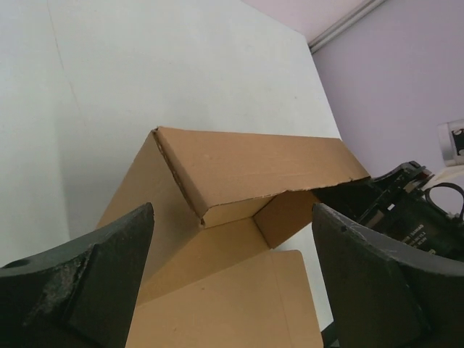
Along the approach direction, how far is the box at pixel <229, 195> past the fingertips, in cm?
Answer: 1.0 centimeters
